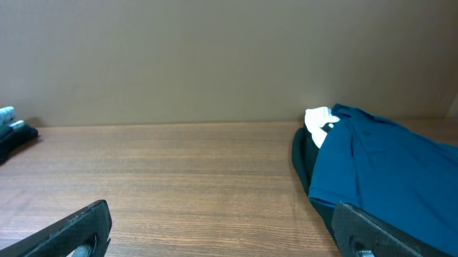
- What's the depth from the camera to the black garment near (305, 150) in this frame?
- 18.0 inches
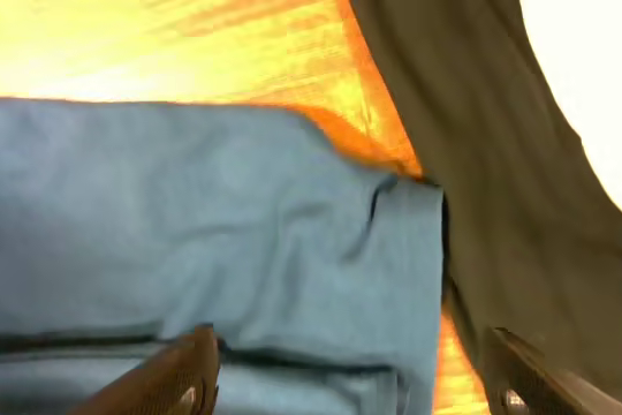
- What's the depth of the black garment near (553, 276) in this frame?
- 8.3 inches
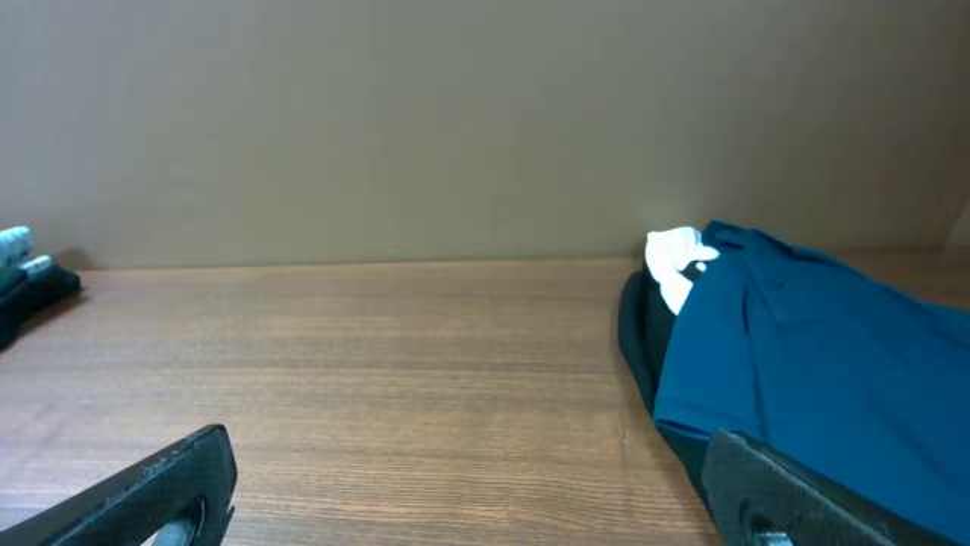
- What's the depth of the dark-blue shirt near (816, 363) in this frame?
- 14.1 inches
